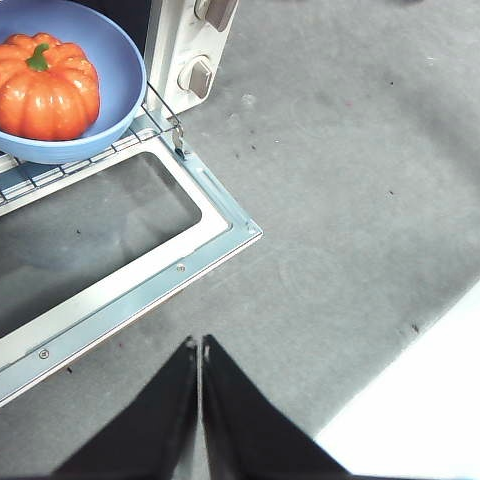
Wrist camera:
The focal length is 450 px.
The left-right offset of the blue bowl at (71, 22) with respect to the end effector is 10.2 cm to the left.
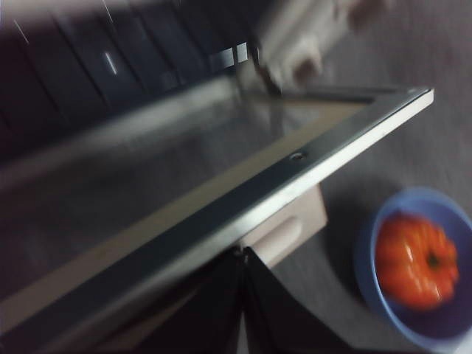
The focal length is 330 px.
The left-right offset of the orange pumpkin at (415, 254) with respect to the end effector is 14.5 cm to the right.
